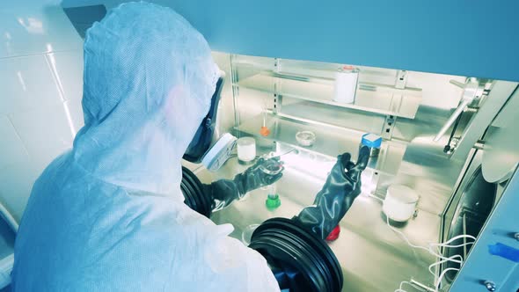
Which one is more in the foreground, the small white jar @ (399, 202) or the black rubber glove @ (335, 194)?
black rubber glove
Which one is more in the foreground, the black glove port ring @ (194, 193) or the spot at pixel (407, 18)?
spot at pixel (407, 18)
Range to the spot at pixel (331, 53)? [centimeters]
49.4
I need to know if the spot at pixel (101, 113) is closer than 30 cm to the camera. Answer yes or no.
no
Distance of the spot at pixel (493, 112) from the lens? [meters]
0.710
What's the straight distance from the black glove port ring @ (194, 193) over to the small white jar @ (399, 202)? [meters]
0.753
